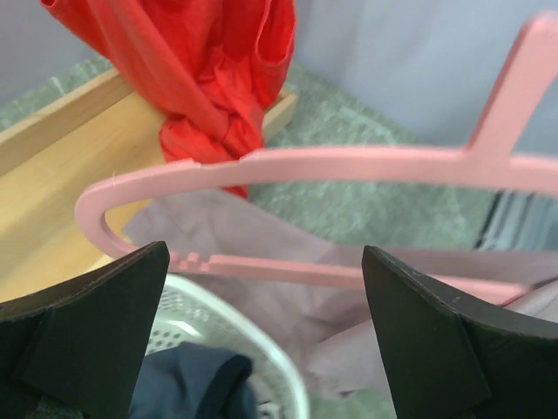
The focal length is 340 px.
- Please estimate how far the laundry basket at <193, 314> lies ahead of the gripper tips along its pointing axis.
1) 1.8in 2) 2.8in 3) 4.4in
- 2) 2.8in
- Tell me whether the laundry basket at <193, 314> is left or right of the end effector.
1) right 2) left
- 2) left
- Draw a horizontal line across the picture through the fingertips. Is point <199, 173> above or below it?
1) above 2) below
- 1) above
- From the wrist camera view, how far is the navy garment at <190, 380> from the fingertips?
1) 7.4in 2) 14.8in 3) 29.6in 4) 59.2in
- 1) 7.4in
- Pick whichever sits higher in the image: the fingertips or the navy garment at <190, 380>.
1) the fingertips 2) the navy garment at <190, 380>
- 1) the fingertips
